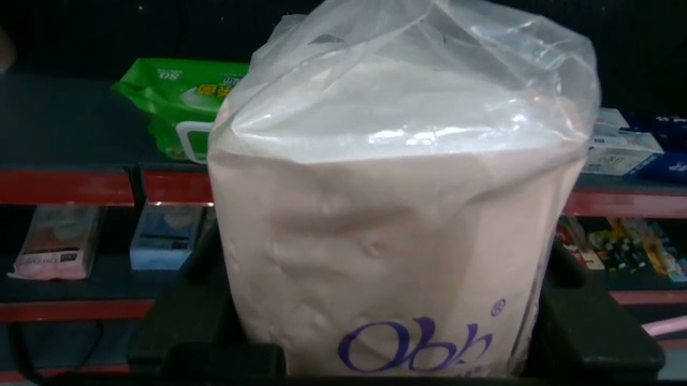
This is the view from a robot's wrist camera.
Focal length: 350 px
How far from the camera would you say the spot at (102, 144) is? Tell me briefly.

The depth of the spot at (102, 144) is 0.376 metres.

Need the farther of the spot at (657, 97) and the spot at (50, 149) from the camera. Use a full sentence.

Of the spot at (657, 97) and the spot at (50, 149), the one with the larger depth is the spot at (657, 97).

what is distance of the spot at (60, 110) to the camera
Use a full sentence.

The picture puts the spot at (60, 110) at a depth of 0.393 metres.

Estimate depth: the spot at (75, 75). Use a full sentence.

Judging by eye, the spot at (75, 75) is 0.427 metres from the camera.

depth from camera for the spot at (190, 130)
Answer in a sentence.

The camera's distance to the spot at (190, 130) comes out to 0.299 metres.

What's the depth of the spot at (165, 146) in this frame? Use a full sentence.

Along the camera's viewing axis, the spot at (165, 146) is 0.339 metres out.

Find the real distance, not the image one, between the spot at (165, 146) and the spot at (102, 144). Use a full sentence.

From the spot at (165, 146) to the spot at (102, 144) it is 0.095 metres.

